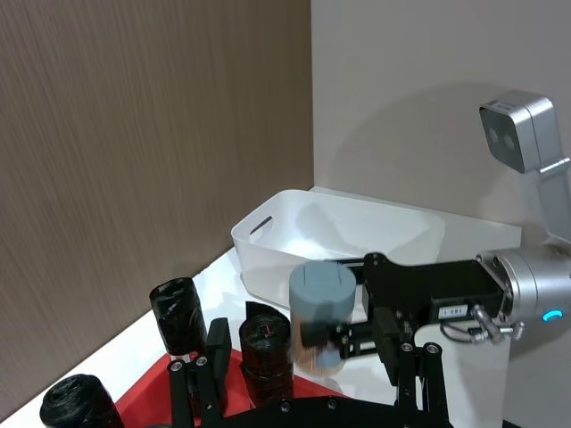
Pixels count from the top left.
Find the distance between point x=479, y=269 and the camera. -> Around 276 millimeters.
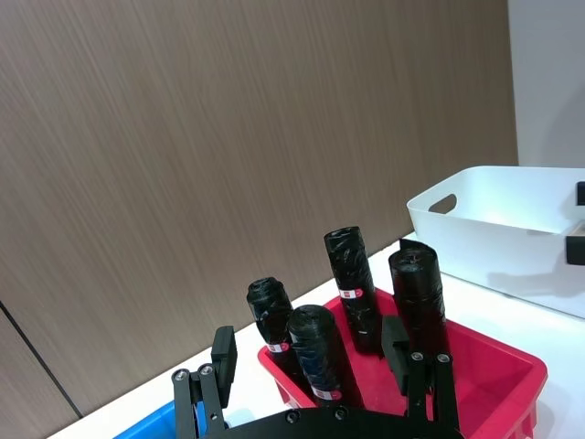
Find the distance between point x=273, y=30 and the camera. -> Around 543 millimeters.
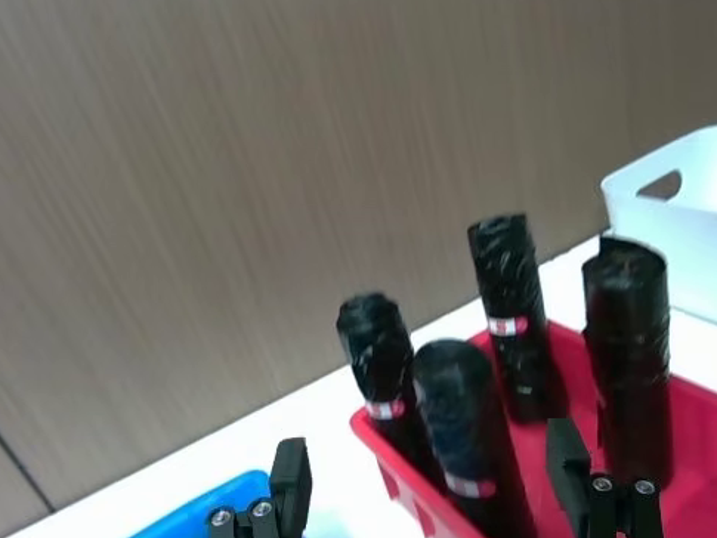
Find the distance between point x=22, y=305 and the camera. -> Around 481 millimeters.
